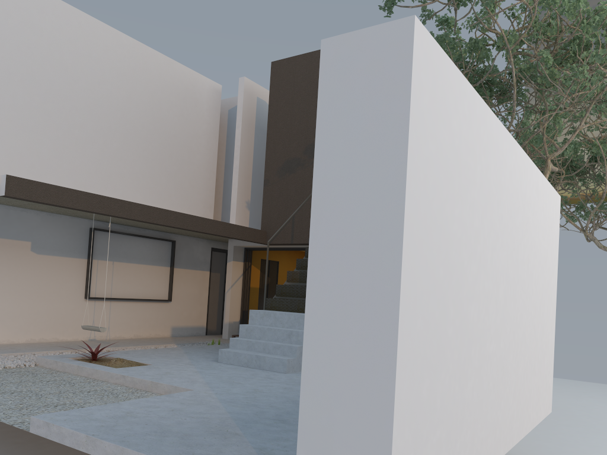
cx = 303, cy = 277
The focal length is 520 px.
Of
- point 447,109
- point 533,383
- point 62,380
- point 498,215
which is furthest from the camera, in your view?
point 62,380

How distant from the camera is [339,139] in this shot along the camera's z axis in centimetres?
247

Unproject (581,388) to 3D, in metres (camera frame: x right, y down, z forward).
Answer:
(6.31, 2.54, 11.88)

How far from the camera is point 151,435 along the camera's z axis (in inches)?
137

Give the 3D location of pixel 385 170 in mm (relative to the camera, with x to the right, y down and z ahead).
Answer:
(362, -473, 2323)

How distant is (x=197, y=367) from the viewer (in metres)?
6.60

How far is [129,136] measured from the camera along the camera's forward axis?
10094 millimetres

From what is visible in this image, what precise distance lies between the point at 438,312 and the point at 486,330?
93 centimetres

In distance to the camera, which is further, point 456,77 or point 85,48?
point 85,48

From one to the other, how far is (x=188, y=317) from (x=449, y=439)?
927 centimetres

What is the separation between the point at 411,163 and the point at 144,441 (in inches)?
93.8

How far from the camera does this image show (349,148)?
2433mm

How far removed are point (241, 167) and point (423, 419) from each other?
32.0 ft

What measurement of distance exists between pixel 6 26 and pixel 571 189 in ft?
44.0

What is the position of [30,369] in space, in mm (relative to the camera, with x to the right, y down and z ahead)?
(-3317, 1131, 6360)

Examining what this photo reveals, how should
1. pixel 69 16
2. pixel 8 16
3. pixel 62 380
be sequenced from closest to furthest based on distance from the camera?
pixel 62 380 → pixel 8 16 → pixel 69 16

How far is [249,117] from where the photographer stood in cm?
1174

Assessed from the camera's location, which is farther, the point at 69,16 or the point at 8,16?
the point at 69,16

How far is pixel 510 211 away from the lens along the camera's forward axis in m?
3.84

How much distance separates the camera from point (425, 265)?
97.8 inches

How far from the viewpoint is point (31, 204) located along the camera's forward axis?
7989 millimetres

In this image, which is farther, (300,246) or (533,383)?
(300,246)

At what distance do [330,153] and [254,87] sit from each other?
1013 cm
